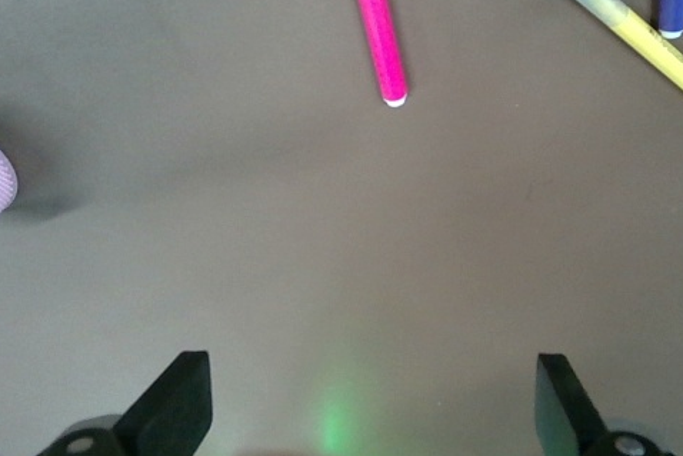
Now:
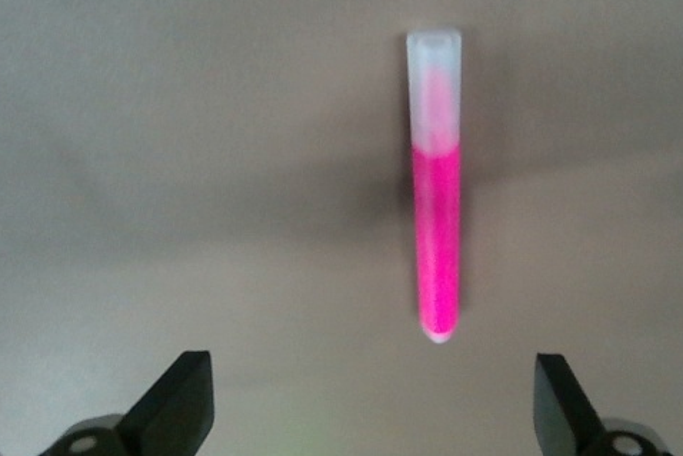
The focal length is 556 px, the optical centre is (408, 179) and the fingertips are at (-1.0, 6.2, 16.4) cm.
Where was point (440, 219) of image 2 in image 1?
out of view
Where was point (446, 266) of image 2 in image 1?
[386, 37]
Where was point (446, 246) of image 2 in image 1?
[382, 19]
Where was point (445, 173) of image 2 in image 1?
out of view
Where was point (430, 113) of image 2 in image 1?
out of view
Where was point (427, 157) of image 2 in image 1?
out of view
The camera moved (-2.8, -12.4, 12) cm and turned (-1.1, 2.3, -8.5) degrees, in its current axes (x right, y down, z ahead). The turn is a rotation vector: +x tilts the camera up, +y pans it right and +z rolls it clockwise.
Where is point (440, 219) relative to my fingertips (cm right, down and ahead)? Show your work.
In image 1: out of view, so can't triangulate
Depth by eye ≈ 19.4 cm
Right of the camera = (x - centre x) * depth / focal length = (440 - 408) * 19.4 / 556 = 1.1 cm
Down from the camera = (y - centre y) * depth / focal length = (219 - 179) * 19.4 / 556 = 1.4 cm
From the fingertips = (right, down, depth) - fingertips = (1.1, 1.4, 19.4) - (-1.0, 6.2, 16.4) = (2.1, -4.8, 3.0) cm
Between the fingers? no
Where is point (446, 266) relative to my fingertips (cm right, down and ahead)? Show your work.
In image 1: (386, 37)
Lens distortion: small
With the camera's turn undone = (386, 37) rotated by (1.1, -2.3, 8.5) degrees = (386, 22)
Shift in y = 22 - 266 = -244 px
Pixels from centre = 22 - 179 = -157 px
Depth = (focal length * move down - pixels from centre * move ahead) / shift = (556 * (-12.4) - (-157) * 12) / (-244) = (-6894.4 - (-1884)) / (-244) = -5010.4 / (-244) = 20.5 cm
Right of the camera = (x - centre x) * depth / focal length = (446 - 408) * 20.5 / 556 = 1.4 cm
Down from the camera = (y - centre y) * depth / focal length = (266 - 179) * 20.5 / 556 = 3.2 cm
From the fingertips = (right, down, depth) - fingertips = (1.4, 3.2, 20.5) - (-1.0, 6.2, 16.4) = (2.4, -3.0, 4.1) cm
Between the fingers? no
